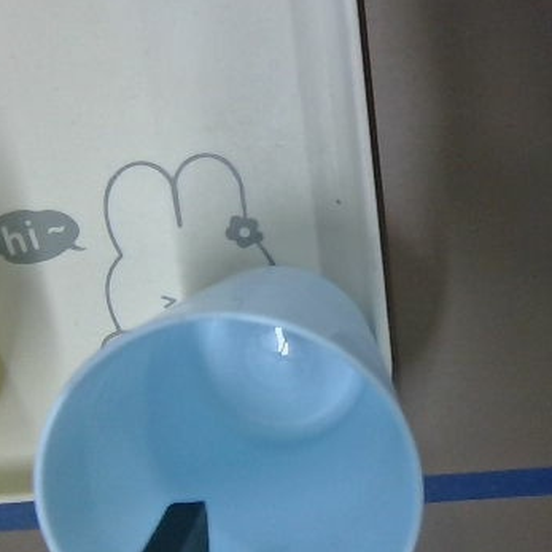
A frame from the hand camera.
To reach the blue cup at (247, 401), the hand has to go left.
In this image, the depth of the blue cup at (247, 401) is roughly 23.1cm.
